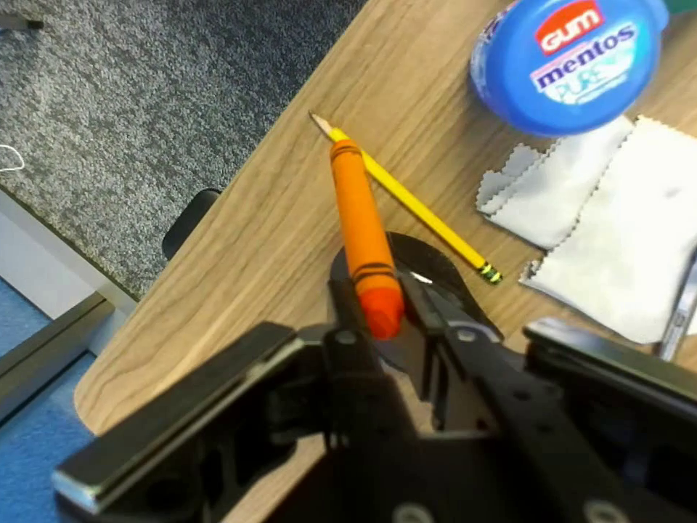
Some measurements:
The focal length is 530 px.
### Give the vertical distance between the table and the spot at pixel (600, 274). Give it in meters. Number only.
0.016

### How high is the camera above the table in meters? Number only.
0.322

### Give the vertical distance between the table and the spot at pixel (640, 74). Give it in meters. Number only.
0.102

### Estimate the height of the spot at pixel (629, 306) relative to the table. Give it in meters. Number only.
0.020

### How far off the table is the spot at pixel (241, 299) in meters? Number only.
0.000

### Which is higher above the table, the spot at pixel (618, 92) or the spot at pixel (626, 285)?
spot at pixel (618, 92)

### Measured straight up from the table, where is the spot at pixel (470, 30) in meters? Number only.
0.000

